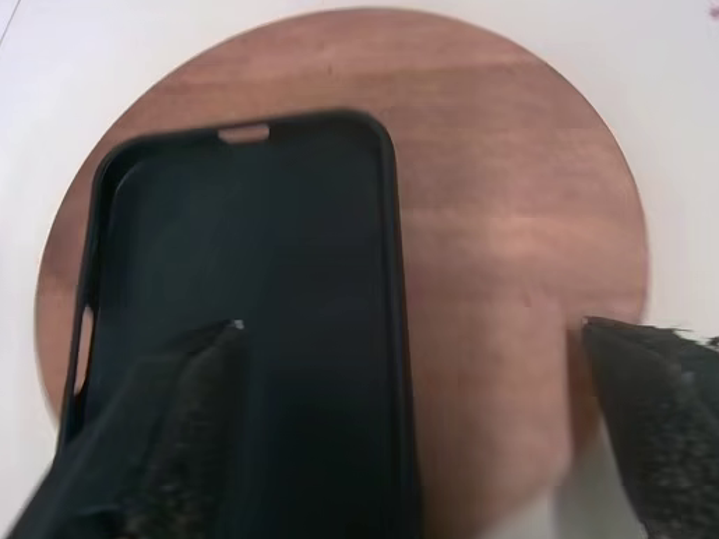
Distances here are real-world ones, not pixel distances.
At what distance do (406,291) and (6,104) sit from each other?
0.165 m

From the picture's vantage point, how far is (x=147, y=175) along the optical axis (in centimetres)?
14.6

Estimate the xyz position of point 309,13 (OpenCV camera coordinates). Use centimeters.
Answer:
(-1.6, -8.3, 18.0)

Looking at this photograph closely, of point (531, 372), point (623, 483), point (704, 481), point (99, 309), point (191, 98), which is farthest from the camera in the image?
point (191, 98)

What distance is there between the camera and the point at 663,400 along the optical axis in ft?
0.232

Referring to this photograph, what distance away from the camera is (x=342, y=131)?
0.138 meters

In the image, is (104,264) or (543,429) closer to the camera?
(543,429)

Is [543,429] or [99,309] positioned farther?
[99,309]

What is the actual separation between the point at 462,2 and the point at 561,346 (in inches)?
4.44

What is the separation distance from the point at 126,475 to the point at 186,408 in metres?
0.014

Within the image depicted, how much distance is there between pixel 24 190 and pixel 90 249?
0.056 metres

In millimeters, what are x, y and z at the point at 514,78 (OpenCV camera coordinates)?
(39, -48, 140)

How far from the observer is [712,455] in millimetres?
62

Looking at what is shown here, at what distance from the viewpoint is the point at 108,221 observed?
14.3cm

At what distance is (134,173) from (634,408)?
0.129m

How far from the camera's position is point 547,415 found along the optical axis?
0.106 meters

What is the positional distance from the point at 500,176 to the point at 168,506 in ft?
0.327

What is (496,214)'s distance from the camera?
0.126 metres

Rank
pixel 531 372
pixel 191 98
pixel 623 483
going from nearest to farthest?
1. pixel 623 483
2. pixel 531 372
3. pixel 191 98

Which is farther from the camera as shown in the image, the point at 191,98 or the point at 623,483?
the point at 191,98

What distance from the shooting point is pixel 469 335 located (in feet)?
0.379

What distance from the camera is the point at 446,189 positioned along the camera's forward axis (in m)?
0.131

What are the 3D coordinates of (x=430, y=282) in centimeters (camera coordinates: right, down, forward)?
(1.6, 0.3, 12.2)
